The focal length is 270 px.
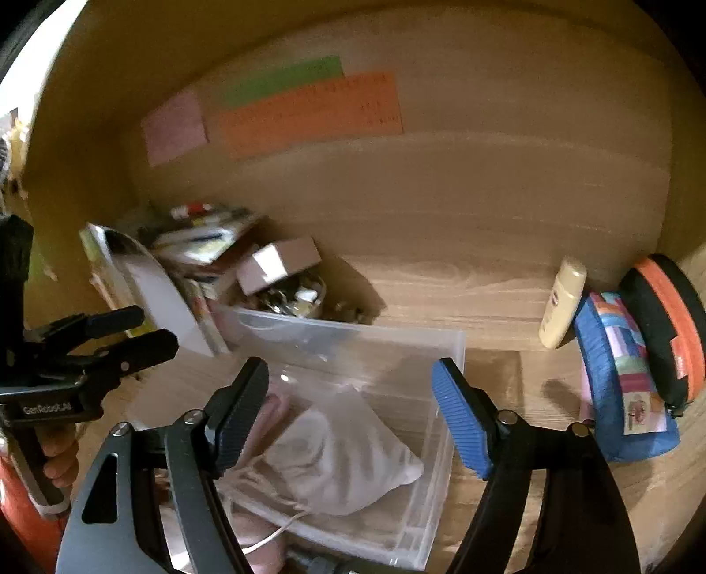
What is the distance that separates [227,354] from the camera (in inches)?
12.64

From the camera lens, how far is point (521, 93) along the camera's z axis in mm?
153

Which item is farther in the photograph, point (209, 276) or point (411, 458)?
point (209, 276)

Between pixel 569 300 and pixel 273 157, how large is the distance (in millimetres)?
341

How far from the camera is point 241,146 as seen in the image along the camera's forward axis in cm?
26.9

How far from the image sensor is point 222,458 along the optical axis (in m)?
0.061

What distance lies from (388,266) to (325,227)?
8.4cm

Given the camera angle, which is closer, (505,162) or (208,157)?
(505,162)

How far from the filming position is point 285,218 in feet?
1.025

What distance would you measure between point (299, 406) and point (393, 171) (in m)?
0.245

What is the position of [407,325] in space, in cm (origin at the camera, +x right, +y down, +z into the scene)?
(7.2, 3.9, 33.1)

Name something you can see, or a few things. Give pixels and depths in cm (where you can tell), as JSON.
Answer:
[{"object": "blue pouch", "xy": [617, 388]}, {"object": "orange-black case", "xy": [666, 322]}, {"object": "cream bottle", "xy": [562, 304], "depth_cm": 20.7}]

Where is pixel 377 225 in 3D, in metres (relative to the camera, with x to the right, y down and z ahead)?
(0.030, -0.072, 0.283)

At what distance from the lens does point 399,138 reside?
0.220 m

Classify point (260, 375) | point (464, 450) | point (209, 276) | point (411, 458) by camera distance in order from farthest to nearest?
point (209, 276) → point (411, 458) → point (260, 375) → point (464, 450)

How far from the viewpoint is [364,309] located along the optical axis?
350 mm

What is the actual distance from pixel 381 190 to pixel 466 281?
0.448 feet

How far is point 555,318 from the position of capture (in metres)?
0.221
